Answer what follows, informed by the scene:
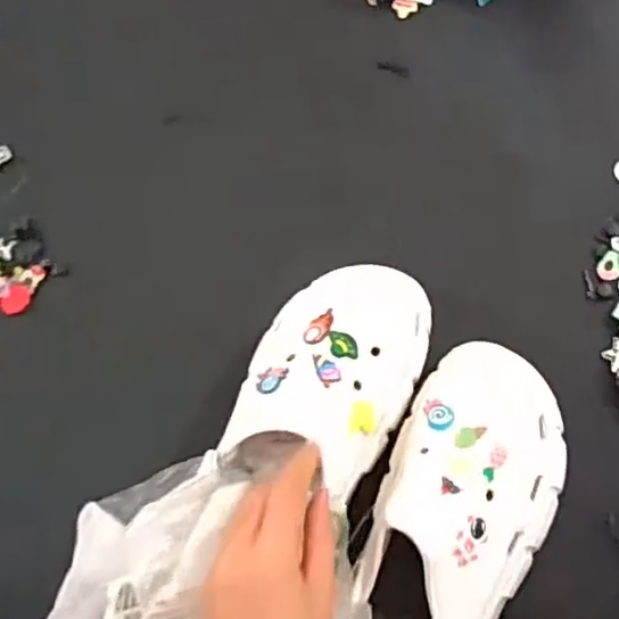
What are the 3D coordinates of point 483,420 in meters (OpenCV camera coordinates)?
(0.120, 0.072, 0.477)

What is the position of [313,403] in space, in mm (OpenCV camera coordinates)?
(9, 57, 492)

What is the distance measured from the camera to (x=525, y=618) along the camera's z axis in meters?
0.525

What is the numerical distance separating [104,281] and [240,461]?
26.5 centimetres

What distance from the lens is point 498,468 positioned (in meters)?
0.473

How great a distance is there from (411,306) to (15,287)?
1.166 ft

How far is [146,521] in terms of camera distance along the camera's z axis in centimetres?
46.6

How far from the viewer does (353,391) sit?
1.627 feet

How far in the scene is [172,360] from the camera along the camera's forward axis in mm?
707

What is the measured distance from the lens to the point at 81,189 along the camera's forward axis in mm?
716

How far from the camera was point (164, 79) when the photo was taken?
74.4 centimetres

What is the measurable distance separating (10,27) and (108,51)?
10.6cm

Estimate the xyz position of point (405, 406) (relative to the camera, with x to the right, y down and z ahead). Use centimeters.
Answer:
(7.7, 6.8, 53.8)

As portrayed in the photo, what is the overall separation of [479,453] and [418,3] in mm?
452

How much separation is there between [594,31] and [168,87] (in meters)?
0.441

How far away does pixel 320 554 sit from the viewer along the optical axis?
0.427m

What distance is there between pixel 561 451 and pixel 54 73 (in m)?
0.610

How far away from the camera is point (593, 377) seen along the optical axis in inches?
21.60
